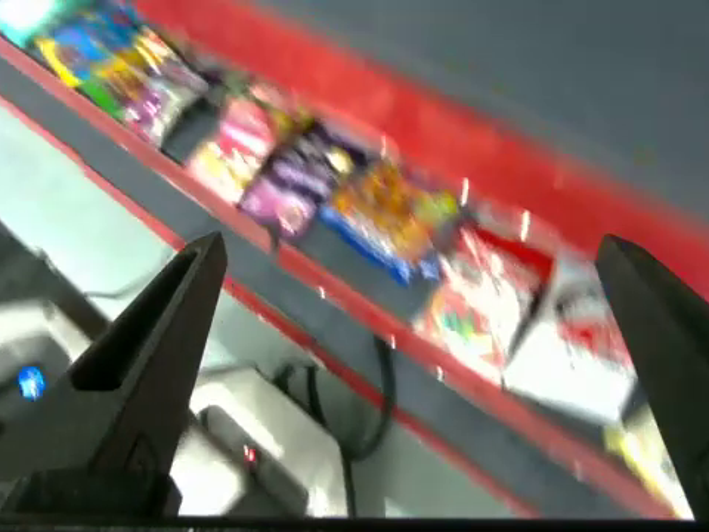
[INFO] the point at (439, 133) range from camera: 24.6 centimetres
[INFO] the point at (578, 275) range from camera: 57.6 centimetres
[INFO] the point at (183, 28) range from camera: 32.7 centimetres
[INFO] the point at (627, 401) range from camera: 54.5 centimetres
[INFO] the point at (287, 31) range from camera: 27.7 centimetres
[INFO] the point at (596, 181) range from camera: 21.3 centimetres
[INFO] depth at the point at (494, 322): 58.9 centimetres
